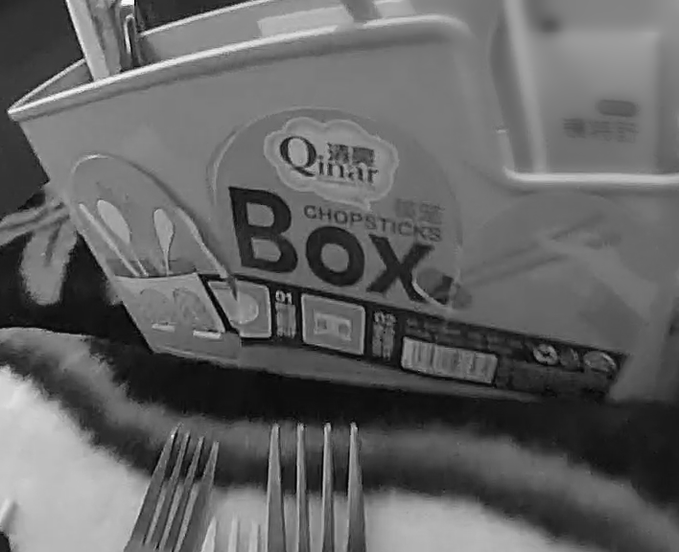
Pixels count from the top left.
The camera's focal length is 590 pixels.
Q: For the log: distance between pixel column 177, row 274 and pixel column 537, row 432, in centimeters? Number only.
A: 11.6
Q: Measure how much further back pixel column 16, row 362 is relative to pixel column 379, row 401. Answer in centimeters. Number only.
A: 6.6
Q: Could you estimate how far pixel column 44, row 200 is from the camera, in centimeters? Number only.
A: 37.9
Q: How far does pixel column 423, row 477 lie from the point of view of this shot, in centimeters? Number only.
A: 14.5
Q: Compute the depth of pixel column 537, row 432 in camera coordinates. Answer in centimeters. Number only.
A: 14.8
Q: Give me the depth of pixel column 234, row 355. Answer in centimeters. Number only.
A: 19.6
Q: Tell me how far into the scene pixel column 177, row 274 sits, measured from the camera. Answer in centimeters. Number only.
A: 17.9
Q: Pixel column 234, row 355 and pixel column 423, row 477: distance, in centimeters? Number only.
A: 8.1
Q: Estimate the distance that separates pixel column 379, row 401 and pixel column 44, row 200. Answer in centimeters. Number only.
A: 31.8
